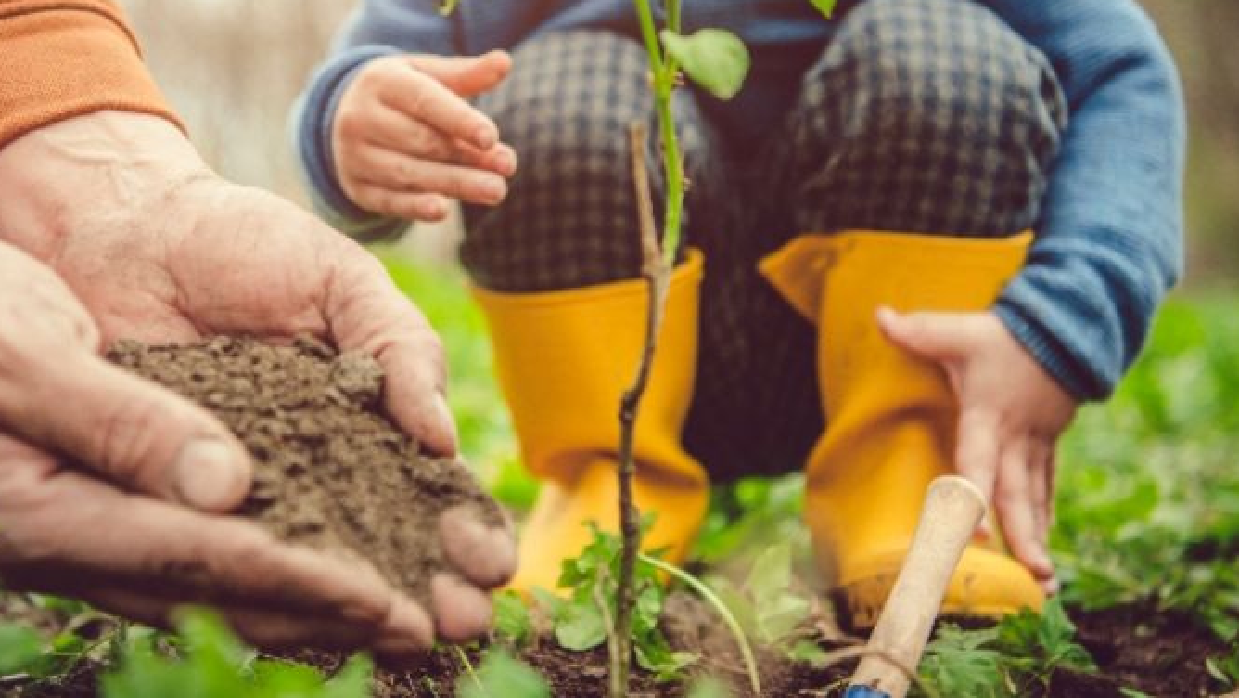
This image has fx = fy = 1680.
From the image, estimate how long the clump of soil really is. 0.14 meters
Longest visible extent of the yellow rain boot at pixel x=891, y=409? 0.20 meters
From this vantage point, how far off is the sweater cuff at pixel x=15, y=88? 0.69 meters
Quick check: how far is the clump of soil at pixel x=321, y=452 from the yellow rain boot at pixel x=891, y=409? 0.36 meters
